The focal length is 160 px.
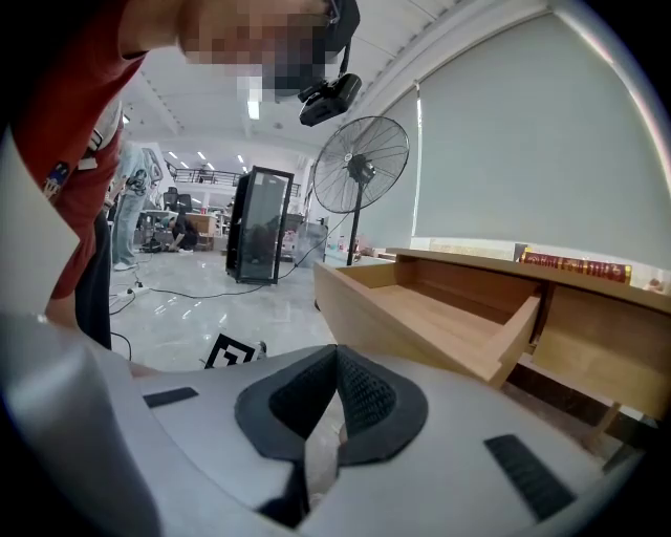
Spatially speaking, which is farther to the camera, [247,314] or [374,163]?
[374,163]

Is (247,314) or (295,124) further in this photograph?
(295,124)

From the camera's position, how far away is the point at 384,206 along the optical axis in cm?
166.9

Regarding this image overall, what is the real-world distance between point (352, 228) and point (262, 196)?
834mm

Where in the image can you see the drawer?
[440,316]

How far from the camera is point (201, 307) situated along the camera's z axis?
727 millimetres

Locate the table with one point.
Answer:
(603, 335)

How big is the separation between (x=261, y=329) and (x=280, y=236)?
892 mm

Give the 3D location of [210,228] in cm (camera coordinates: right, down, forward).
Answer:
(-267.9, -79.5, 277.3)

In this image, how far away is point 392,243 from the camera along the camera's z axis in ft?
4.961

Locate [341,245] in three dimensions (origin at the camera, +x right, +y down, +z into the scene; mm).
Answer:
(47, -280, 2205)

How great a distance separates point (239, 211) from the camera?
1410 mm

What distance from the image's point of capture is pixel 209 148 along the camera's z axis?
3325 millimetres

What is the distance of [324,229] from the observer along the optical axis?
2.752 meters

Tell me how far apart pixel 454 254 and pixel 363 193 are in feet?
2.933

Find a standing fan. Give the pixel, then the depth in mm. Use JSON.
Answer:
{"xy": [362, 168], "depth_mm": 980}

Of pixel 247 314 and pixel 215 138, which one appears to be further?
pixel 215 138

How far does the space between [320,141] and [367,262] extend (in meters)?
3.308

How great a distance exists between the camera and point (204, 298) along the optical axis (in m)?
0.845

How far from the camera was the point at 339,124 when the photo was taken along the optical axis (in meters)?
2.491
